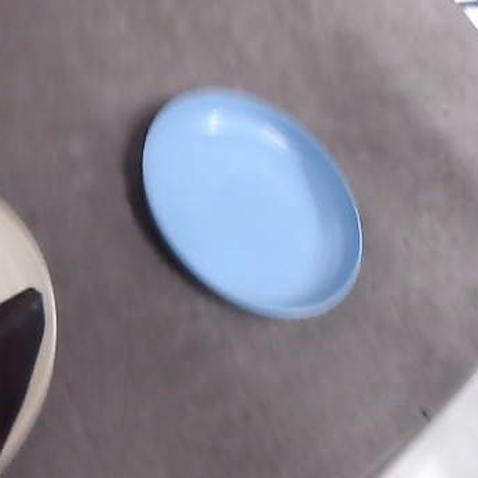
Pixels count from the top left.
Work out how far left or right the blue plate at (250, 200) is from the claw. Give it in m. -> 0.024 left
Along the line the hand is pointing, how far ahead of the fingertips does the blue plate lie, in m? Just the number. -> 0.358
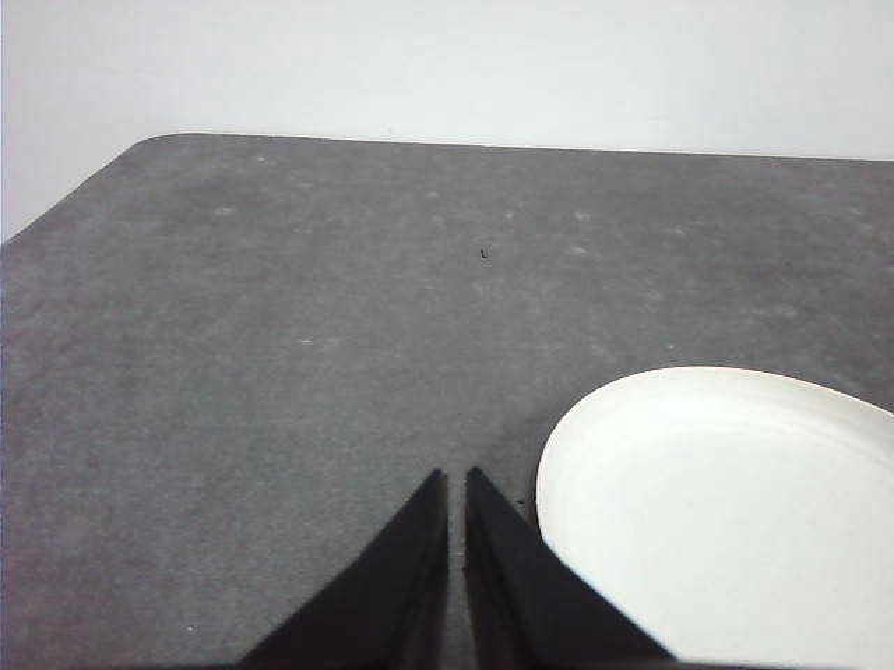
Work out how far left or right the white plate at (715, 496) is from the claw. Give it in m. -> 0.117 right
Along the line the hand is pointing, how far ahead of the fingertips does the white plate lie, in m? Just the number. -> 0.141
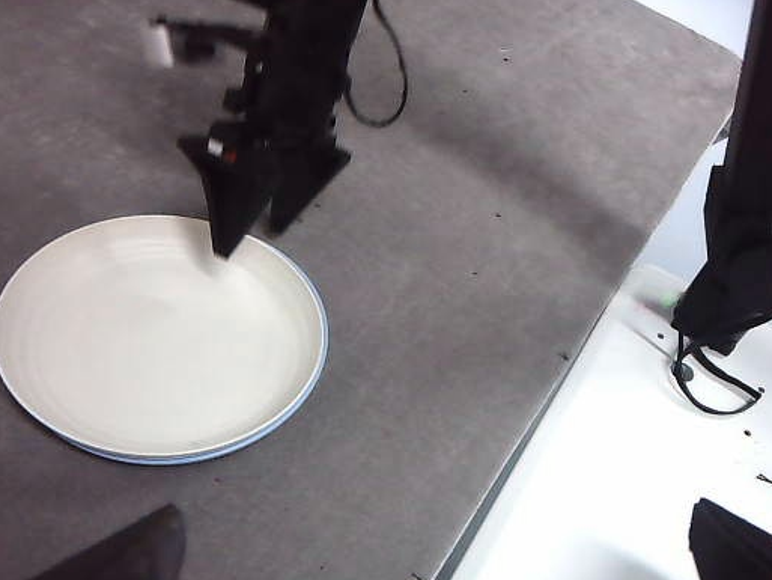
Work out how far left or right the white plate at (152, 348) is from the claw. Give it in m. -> 0.203 left
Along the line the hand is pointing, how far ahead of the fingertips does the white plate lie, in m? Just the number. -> 0.347
